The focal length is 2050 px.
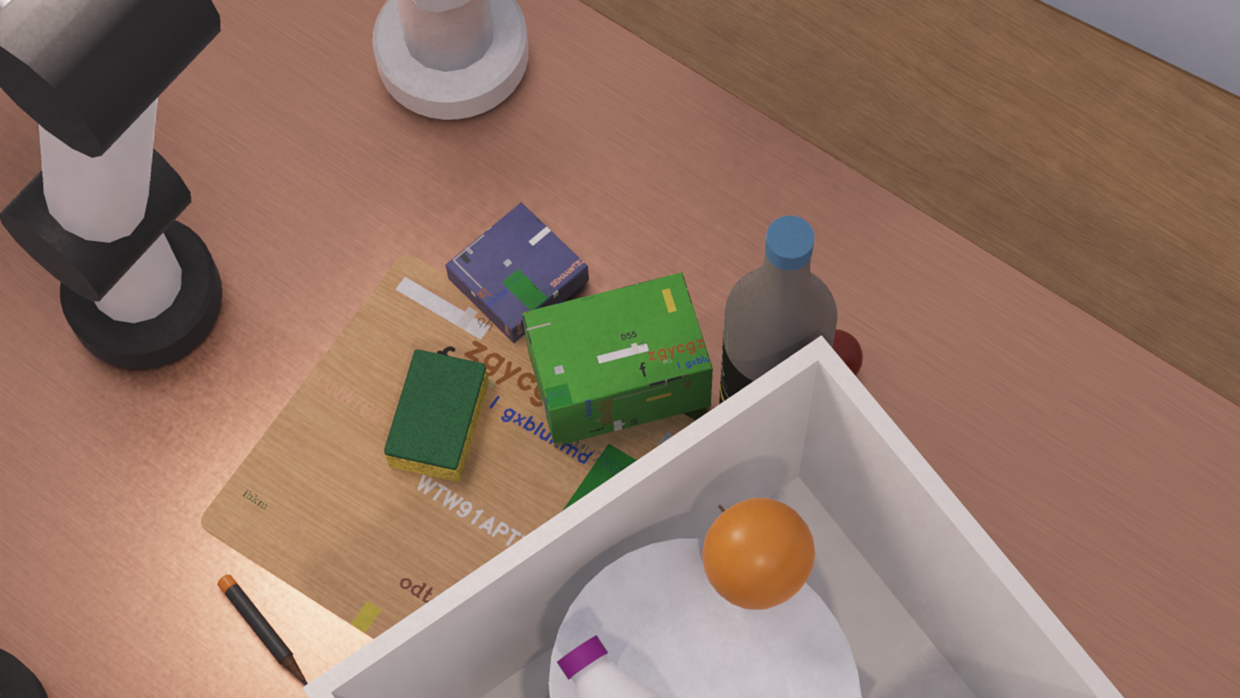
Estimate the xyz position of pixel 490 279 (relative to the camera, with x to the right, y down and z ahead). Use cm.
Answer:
(-10.0, -5.3, 157.3)

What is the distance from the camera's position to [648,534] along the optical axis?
1405mm

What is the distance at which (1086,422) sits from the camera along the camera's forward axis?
1.545m

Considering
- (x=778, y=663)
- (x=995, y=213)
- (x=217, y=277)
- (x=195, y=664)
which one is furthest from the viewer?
(x=995, y=213)

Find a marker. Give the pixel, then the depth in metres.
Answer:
(259, 625), 1.481 metres

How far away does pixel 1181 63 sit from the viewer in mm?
2541

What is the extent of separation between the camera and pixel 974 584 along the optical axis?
1.316 meters

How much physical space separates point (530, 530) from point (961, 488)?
32.2cm

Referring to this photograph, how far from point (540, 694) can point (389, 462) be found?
0.685ft

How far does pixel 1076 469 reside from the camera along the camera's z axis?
60.24 inches

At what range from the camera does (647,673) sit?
1327 mm

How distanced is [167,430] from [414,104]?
0.328 m

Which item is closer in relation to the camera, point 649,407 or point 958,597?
point 958,597

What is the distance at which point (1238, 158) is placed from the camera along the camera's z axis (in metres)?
2.493

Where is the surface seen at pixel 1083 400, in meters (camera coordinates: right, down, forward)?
(0.351, 0.039, 1.552)

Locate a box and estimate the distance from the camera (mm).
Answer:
(618, 359), 1493 mm

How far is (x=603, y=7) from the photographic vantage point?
2600 millimetres

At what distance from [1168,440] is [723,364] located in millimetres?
357

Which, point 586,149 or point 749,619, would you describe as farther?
point 586,149
